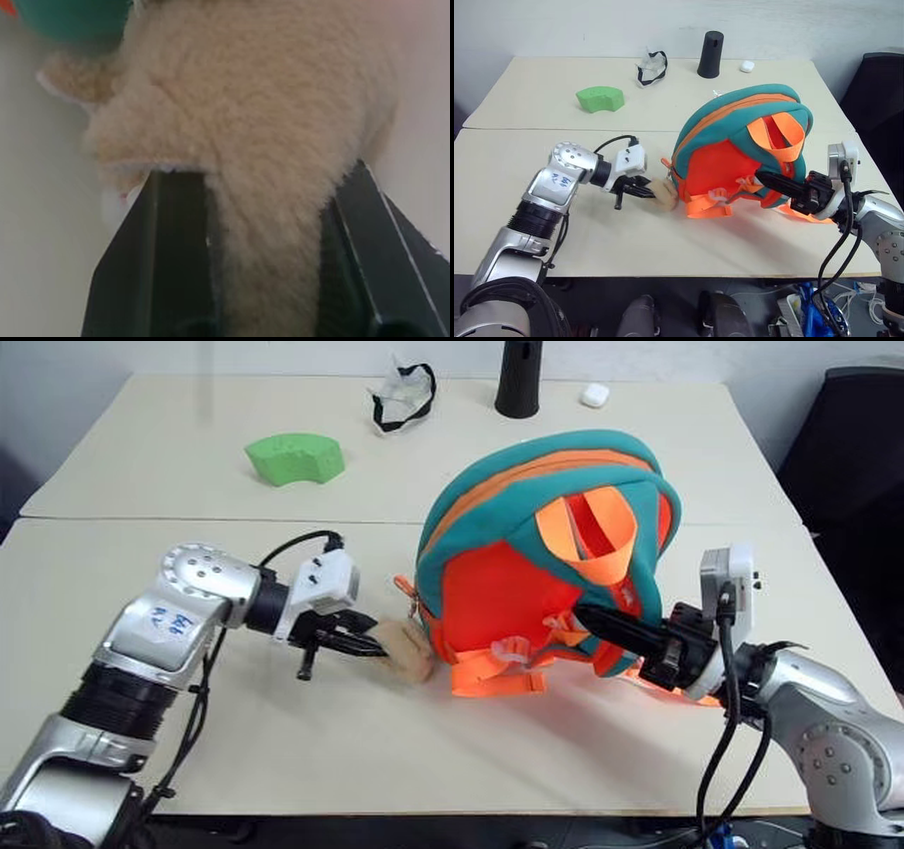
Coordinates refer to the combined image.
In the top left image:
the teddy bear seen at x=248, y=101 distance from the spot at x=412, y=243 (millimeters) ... 26
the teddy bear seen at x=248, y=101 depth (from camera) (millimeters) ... 73
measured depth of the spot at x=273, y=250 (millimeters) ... 69
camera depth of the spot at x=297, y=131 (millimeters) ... 71
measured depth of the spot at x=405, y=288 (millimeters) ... 64
